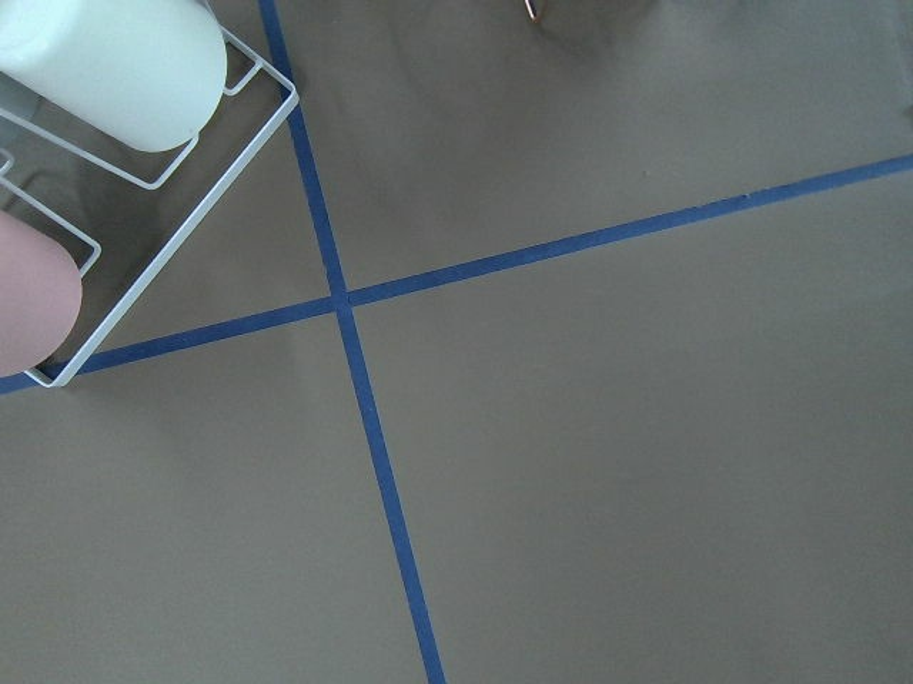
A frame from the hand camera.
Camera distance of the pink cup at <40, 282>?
approx. 310 mm
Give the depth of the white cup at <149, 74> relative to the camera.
approx. 284 mm
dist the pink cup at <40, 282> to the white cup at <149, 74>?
approx. 111 mm
